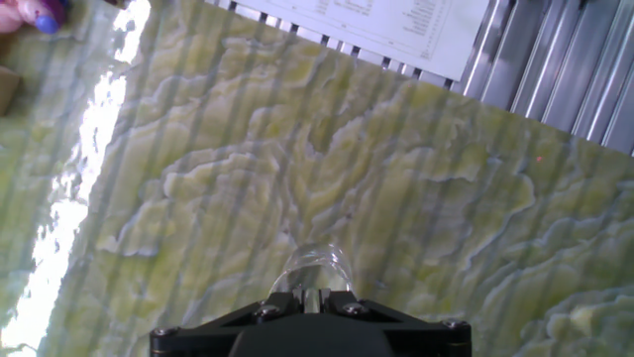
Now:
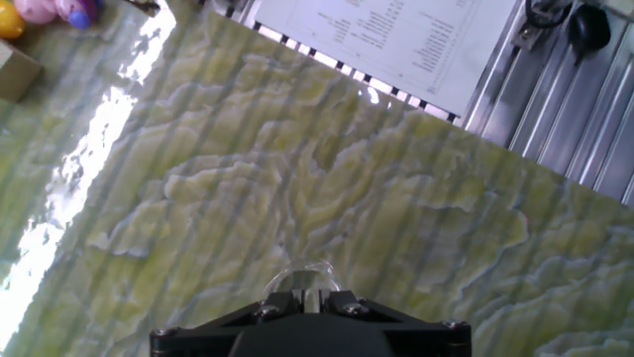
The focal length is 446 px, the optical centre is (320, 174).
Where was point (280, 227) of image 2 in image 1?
[284, 215]
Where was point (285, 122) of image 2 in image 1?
[276, 107]
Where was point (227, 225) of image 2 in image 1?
[230, 218]
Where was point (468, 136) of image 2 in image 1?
[467, 101]
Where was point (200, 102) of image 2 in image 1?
[186, 95]
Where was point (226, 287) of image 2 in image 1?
[237, 277]
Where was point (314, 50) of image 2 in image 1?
[296, 25]
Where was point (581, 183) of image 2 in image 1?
[588, 139]
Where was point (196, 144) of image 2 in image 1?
[188, 139]
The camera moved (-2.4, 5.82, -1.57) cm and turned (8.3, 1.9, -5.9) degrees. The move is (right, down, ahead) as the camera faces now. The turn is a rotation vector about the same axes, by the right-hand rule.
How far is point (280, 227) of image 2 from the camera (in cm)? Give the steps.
Same point in image 1: (284, 215)
Lens distortion: small
Without the rotation = (284, 215) rotated by (-8.3, -1.9, 5.9) degrees = (261, 277)
Parallax in y = 277 - 227 = 50 px
Pixels from centre = 277 - 174 = 103 px
Depth = (focal length * move down - pixels from centre * move ahead) / parallax = (446 * 5.82 - 103 * (-1.57)) / 50 = (2595.72 - (-161.71)) / 50 = 2757.43 / 50 = 55.1 cm
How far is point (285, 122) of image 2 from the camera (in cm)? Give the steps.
Same point in image 1: (276, 107)
Lens distortion: small
Without the rotation = (276, 107) rotated by (-8.3, -1.9, 5.9) degrees = (265, 167)
Parallax in y = 167 - 122 = 45 px
Pixels from centre = 167 - 174 = -7 px
Depth = (focal length * move down - pixels from centre * move ahead) / parallax = (446 * 5.82 - (-7) * (-1.57)) / 45 = (2595.72 - 10.99) / 45 = 2584.73 / 45 = 57.4 cm
